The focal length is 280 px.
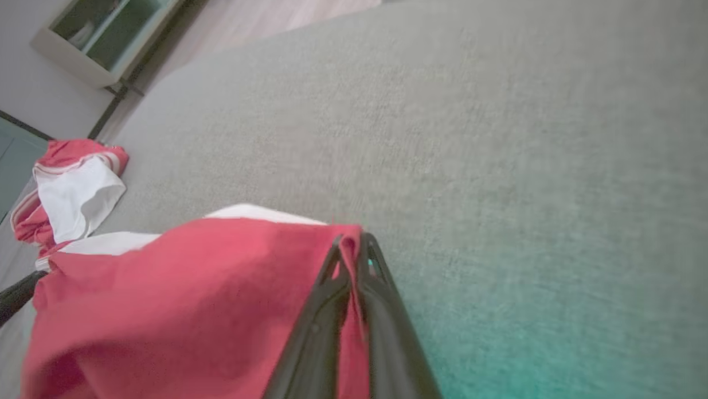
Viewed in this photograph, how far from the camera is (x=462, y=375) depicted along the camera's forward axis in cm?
9.7

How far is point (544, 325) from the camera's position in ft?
0.307

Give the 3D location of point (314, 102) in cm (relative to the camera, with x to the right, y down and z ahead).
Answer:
(-2.9, -7.1, 21.3)

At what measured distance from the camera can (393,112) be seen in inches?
6.73

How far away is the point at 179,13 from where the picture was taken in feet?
6.875

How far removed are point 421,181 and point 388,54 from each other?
0.112 meters

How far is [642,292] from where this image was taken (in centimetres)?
8.6

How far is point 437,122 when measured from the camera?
153 millimetres

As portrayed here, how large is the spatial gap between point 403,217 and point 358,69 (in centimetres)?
12.7

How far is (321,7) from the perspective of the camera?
1.153m

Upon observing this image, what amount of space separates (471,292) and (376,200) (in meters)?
0.063

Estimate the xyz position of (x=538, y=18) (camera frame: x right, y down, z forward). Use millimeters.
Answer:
(103, -101, 161)

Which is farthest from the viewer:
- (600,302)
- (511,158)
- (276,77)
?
(276,77)

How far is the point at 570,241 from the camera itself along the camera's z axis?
0.102 m

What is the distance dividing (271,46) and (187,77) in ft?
0.543

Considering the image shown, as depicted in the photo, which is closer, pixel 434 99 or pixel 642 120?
pixel 642 120

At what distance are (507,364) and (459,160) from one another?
0.087 meters

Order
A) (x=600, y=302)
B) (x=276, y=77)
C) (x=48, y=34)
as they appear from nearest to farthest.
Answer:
(x=600, y=302) < (x=276, y=77) < (x=48, y=34)

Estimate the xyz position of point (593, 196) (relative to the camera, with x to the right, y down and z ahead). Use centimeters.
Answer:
(9.0, -0.1, 10.5)

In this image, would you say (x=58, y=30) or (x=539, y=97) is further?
(x=58, y=30)

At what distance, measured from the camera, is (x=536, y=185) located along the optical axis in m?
0.116

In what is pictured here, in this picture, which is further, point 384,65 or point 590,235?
point 384,65
